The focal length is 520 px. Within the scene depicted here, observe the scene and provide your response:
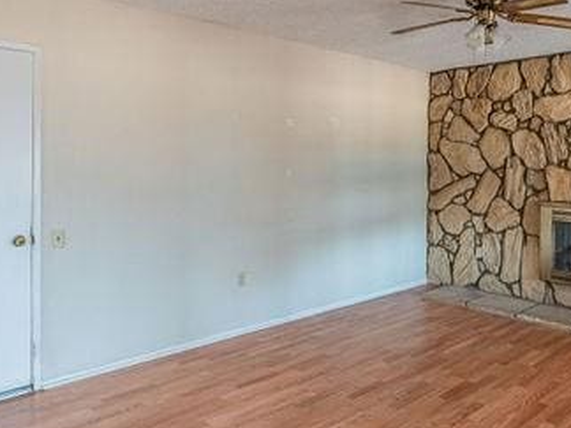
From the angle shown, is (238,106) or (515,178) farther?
(515,178)

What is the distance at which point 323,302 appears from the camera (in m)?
4.83

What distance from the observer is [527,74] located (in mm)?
4613

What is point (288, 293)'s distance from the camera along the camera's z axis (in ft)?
14.9

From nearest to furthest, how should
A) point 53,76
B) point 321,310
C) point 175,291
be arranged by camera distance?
point 53,76, point 175,291, point 321,310

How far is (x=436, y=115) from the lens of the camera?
550cm

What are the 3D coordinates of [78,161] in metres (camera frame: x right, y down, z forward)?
(-1.27, -0.34, 3.42)

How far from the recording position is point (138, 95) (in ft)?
11.8

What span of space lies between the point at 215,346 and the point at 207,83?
1.96 meters

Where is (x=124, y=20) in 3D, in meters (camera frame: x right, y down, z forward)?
(-1.04, -1.29, 3.50)

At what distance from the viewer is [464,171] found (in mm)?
5281

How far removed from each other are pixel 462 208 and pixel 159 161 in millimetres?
3202

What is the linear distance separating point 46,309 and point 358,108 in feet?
10.0

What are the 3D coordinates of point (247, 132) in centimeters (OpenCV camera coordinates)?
(-28, -65, 414)

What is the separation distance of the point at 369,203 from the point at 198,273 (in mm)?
1918

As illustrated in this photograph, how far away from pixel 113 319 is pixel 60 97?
1.46 metres

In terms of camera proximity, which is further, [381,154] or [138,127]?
[381,154]

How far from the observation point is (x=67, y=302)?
347cm

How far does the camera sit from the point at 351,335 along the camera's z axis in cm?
414

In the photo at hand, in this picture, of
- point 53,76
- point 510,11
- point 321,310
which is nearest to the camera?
point 510,11

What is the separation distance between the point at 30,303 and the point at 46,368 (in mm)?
420

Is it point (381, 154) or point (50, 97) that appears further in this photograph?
point (381, 154)

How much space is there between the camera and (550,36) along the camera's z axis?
3746 millimetres
